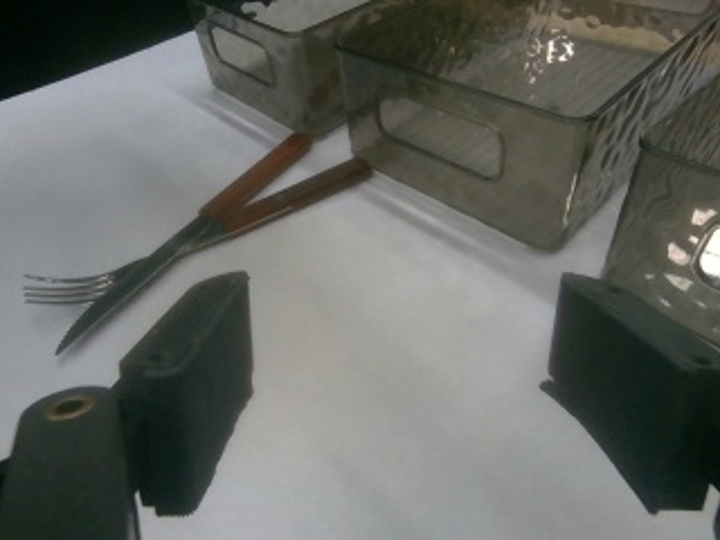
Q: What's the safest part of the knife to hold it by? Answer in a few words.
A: By its handle
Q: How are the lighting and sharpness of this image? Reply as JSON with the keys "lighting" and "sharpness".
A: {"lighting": "dim", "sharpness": "slightly soft and grainy"}
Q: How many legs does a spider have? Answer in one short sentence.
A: A spider has eight legs.
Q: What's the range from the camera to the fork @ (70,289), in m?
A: 0.264 m
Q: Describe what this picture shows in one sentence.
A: A fork and a knife with brown handles lie crossed on a white surface near clear, smoky-tinted plastic bins, with dark gripper fingers in the foreground.
